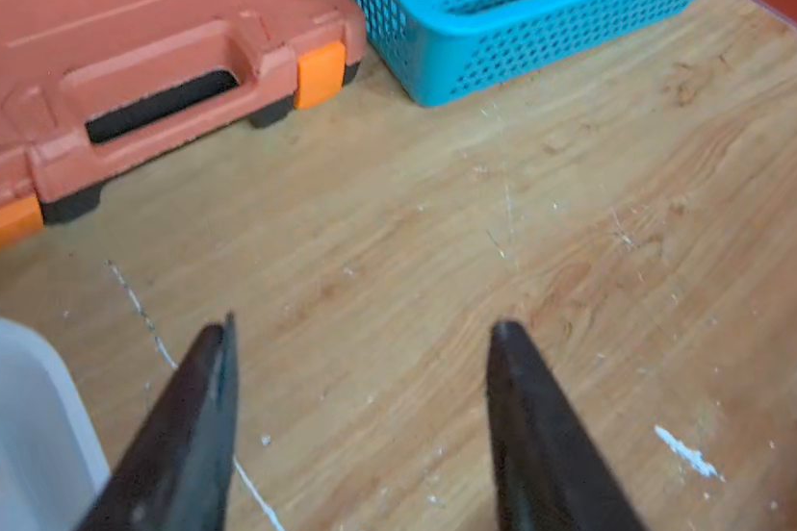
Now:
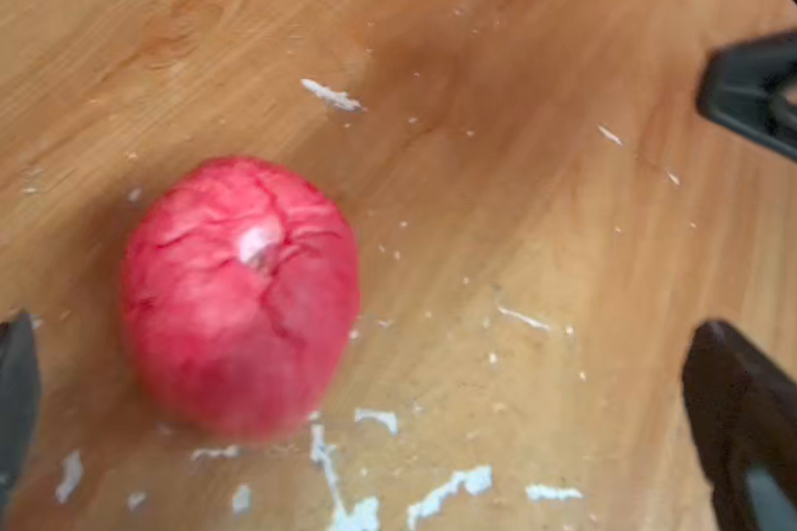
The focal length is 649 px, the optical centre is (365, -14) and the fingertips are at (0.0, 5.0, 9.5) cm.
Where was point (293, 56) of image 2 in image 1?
[642, 395]
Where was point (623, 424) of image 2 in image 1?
out of view
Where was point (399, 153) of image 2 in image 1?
out of view
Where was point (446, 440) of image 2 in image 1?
out of view
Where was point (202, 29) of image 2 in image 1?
[556, 346]
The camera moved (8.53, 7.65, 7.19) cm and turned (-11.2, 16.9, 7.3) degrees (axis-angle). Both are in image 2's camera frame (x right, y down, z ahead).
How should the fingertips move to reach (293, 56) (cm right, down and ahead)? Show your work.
Match in image 1: (642, 395)
Lens distortion: small
Without the rotation = (642, 395) rotated by (11.2, -16.9, -7.3) degrees = (455, 191)
Shift in x = 455 - 293 = 162 px
Pixels from centre = 455 - 365 = 90 px
Depth = (focal length · move right - pixels from centre · move ahead) / shift = (649 · 8.53 - 90 · 7.19) / 162 = (5535.97 - 647.1) / 162 = 4888.87 / 162 = 30.2 cm
Right of the camera ≈ -3.4 cm
Down from the camera ≈ 3.0 cm
Offset = (right, down, depth) - fingertips = (-3.4, 3.0, 30.2) - (0.0, 5.0, 9.5) = (-3.4, -2.0, 20.7) cm
Between the fingers? no
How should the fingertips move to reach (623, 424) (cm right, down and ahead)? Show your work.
Match in image 1: out of view, so can't triangulate
Depth ≈ 22.9 cm
Right of the camera ≈ 9.1 cm
Down from the camera ≈ 14.5 cm
Offset = (right, down, depth) - fingertips = (9.1, 14.5, 22.9) - (0.0, 5.0, 9.5) = (9.1, 9.5, 13.4) cm
Between the fingers? no
